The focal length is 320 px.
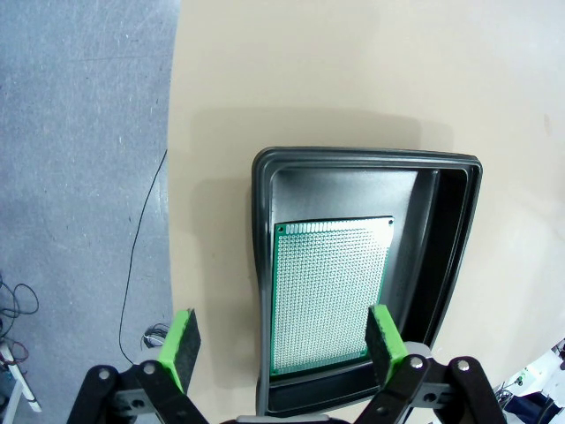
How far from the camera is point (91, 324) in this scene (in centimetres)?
108.3

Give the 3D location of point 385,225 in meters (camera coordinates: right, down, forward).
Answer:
(0.067, 0.006, 0.199)

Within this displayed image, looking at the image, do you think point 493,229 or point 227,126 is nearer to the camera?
point 227,126

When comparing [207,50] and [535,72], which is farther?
[535,72]

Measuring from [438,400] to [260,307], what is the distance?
0.099 m

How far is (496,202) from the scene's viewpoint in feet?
0.757

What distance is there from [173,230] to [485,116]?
0.755ft

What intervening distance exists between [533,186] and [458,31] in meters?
0.178

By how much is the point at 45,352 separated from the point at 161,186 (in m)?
0.984

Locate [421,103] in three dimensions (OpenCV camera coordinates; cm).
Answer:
(8.7, -7.1, 17.9)

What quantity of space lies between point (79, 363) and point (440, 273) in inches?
59.75

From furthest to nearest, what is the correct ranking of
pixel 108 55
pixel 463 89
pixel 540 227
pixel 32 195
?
1. pixel 32 195
2. pixel 108 55
3. pixel 540 227
4. pixel 463 89

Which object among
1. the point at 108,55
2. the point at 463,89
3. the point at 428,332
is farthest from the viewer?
the point at 108,55

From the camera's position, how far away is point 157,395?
0.082 m

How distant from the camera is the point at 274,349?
0.207 meters

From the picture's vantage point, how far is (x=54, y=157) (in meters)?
0.847

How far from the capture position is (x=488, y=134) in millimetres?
204

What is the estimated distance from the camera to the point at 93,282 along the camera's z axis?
1030 mm

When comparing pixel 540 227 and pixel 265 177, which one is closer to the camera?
pixel 265 177

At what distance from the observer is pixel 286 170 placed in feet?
0.545

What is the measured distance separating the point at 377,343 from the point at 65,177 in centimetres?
109.1

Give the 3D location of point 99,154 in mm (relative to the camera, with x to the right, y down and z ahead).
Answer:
(-589, -201, 894)

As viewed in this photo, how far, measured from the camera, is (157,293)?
1.119 meters
